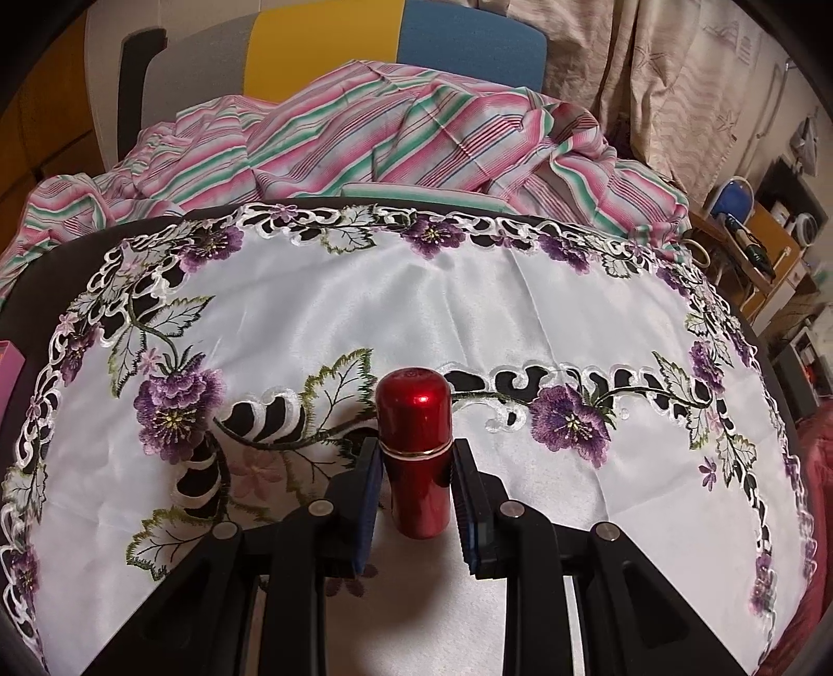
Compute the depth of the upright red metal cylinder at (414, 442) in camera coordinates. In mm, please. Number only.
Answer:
103
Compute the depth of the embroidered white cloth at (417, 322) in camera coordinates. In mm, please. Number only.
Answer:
201
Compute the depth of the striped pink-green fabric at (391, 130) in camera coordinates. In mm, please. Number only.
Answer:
387
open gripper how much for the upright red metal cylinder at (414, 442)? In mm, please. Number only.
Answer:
24
